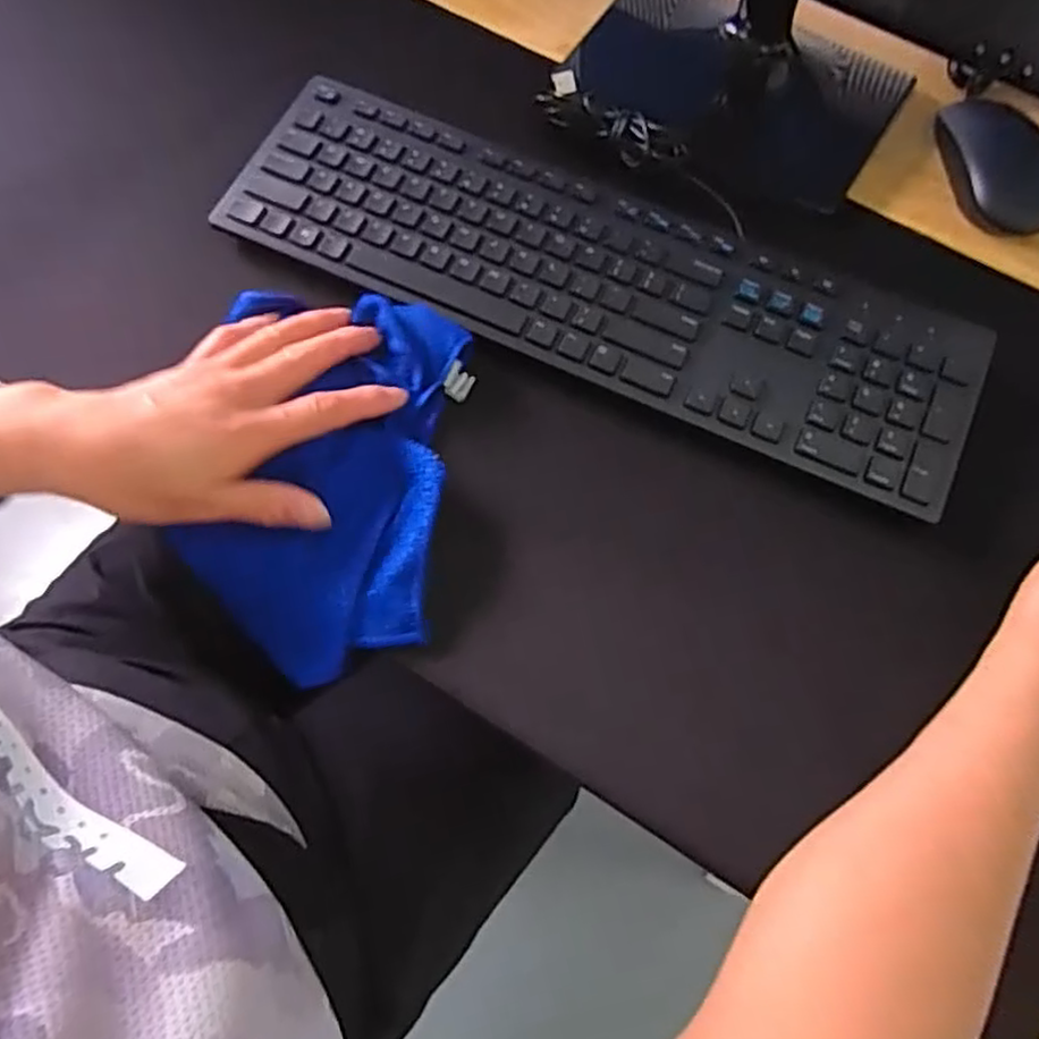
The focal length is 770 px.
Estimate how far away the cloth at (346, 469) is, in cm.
40.0
